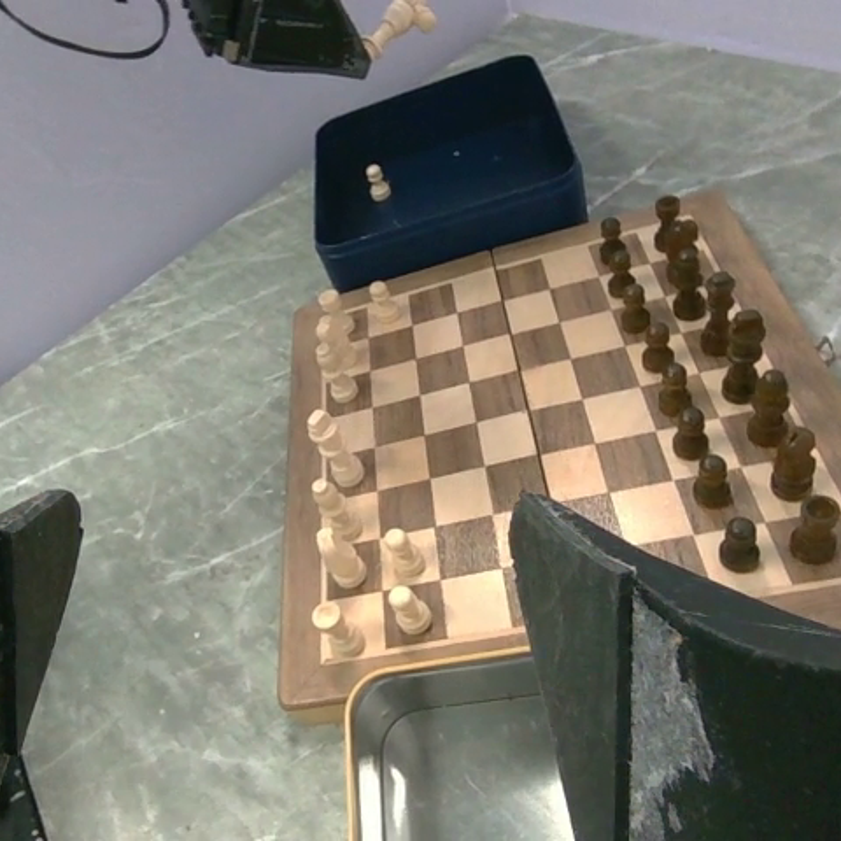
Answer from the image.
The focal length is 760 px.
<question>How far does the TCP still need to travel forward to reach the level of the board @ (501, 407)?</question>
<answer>Approx. 19.6 centimetres.</answer>
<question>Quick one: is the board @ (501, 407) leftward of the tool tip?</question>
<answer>No.</answer>
